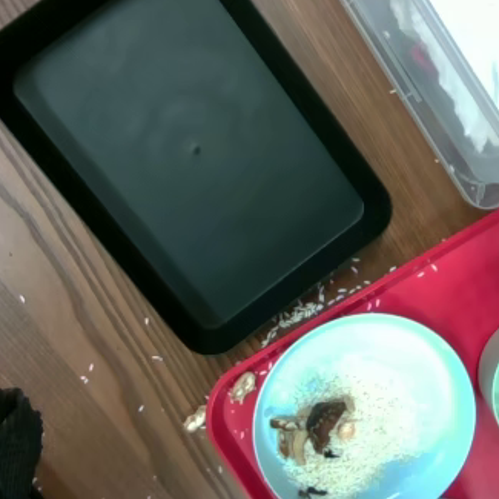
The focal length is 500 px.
**Question:** Rotate the picture 90 degrees anticlockwise: which edge, bottom or top, is the light blue plate @ x=387, y=338 now closer to?
**Answer:** Top.

**Question:** To set a sponge in the opposite half of the image from the light blue plate @ x=387, y=338, should the robot put it in the left or right half?
**Answer:** Left.

**Question:** Because of the black tray @ x=145, y=86, which side of the frame is the risky lane, right or left?
**Answer:** Left.

